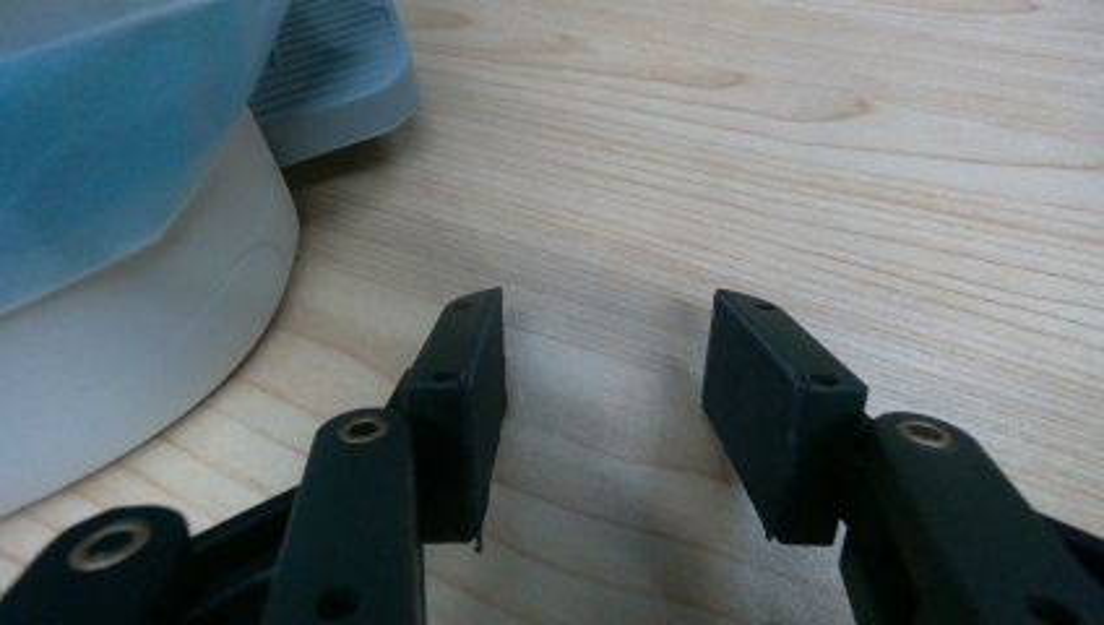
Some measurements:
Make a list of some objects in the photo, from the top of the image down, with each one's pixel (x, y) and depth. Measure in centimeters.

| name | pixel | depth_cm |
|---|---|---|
| blue plastic tray | [339, 74] | 11.7 |
| blue plastic bag | [113, 113] | 6.3 |

